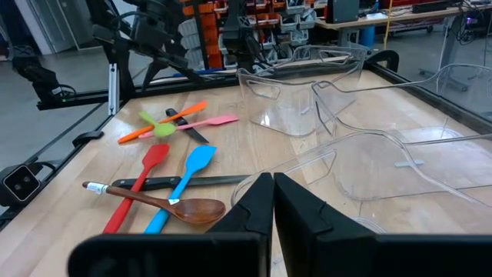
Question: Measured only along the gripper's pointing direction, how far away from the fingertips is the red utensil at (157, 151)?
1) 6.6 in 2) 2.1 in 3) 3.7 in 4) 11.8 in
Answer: 4) 11.8 in

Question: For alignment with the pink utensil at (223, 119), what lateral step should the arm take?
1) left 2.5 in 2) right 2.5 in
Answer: 1) left 2.5 in

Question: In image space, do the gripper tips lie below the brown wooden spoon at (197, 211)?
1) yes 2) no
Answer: 2) no

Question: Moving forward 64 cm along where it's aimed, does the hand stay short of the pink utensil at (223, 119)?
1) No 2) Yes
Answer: 1) No

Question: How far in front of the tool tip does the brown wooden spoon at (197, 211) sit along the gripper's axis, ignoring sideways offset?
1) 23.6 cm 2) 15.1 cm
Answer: 2) 15.1 cm

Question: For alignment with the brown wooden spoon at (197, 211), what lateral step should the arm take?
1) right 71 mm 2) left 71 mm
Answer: 2) left 71 mm

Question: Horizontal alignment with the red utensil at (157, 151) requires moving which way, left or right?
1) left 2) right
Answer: 1) left

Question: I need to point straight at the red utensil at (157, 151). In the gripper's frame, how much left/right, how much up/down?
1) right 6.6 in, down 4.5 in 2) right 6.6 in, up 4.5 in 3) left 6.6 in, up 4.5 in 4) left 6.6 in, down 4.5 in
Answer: 4) left 6.6 in, down 4.5 in

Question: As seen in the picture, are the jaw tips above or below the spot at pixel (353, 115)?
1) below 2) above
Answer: 1) below

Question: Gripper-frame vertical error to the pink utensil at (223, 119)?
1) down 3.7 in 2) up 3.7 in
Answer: 1) down 3.7 in

